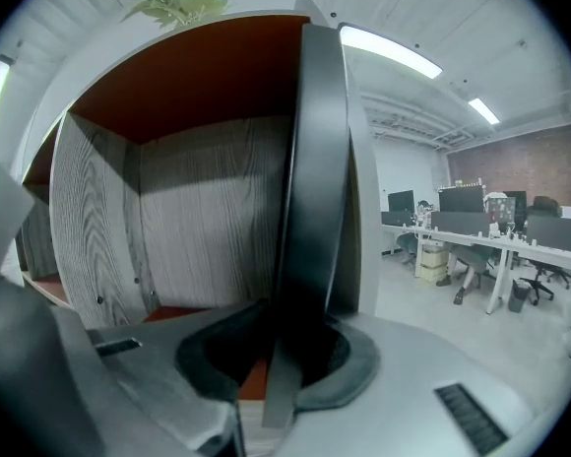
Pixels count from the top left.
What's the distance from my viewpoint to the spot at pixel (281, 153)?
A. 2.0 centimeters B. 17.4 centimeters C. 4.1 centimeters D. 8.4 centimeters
B

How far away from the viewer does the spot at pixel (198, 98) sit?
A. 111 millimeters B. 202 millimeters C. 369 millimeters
A

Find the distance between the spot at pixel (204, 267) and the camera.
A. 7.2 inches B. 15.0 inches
A

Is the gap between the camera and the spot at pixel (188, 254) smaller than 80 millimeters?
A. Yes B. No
B

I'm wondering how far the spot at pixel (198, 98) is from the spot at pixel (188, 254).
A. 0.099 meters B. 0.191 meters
B

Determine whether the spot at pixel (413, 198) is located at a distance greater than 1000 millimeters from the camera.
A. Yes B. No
A

